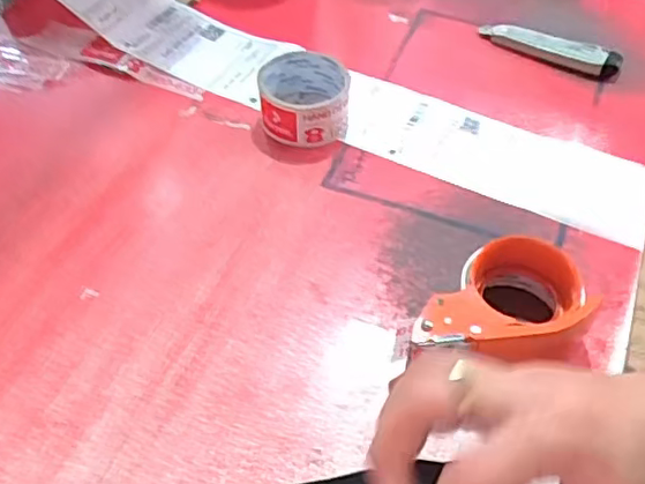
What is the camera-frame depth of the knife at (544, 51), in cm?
74.2
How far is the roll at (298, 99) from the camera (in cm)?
64.5
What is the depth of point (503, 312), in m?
0.48
